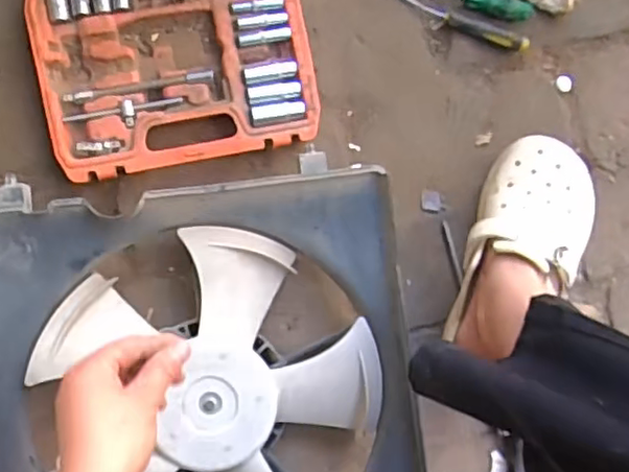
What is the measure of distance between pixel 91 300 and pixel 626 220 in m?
0.55

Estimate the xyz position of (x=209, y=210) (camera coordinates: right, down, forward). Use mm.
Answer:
(-95, -23, 592)

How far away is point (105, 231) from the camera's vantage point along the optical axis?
1.886 ft

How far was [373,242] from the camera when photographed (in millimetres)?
593

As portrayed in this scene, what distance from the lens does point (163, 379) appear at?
0.44 meters

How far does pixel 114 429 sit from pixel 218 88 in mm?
363

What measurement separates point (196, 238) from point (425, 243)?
23.6cm

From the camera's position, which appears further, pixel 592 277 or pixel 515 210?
pixel 592 277

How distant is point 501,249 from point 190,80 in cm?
32.3

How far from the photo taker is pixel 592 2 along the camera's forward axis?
0.72 meters

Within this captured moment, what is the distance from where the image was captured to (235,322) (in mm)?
594

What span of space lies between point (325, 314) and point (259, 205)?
0.13m

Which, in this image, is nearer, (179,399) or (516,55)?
(179,399)

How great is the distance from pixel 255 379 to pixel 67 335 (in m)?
0.17

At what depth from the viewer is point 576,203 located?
2.018 feet

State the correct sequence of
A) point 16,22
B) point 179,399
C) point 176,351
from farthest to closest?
1. point 16,22
2. point 179,399
3. point 176,351

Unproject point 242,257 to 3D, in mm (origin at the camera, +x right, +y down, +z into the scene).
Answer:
(-64, 19, 590)

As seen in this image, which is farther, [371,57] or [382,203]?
[371,57]

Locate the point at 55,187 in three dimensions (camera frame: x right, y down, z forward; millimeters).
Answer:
(-246, -46, 626)

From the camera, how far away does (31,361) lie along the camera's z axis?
560 millimetres

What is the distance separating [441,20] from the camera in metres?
0.68

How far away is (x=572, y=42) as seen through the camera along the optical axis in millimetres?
706

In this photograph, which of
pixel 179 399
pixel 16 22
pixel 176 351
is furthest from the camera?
pixel 16 22
